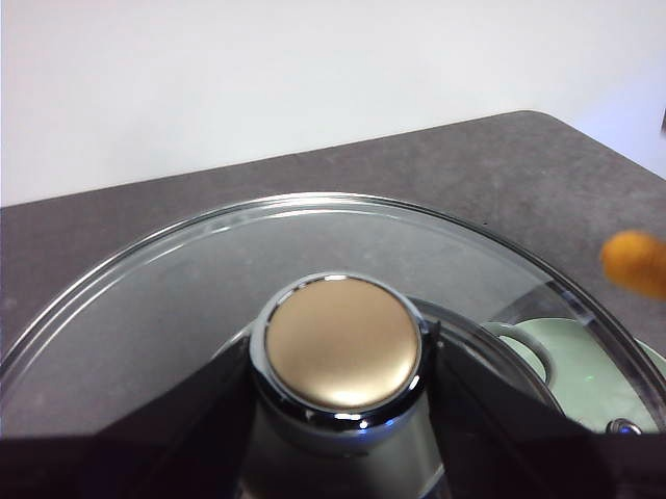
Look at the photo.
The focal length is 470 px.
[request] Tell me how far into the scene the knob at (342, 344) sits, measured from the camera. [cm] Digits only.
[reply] 10.6
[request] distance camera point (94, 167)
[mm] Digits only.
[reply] 674
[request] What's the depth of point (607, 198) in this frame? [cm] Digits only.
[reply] 76.5
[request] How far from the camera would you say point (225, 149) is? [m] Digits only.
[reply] 0.752
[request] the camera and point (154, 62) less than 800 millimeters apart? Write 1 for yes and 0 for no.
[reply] 1
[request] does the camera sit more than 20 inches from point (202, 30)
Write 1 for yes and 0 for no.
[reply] 1
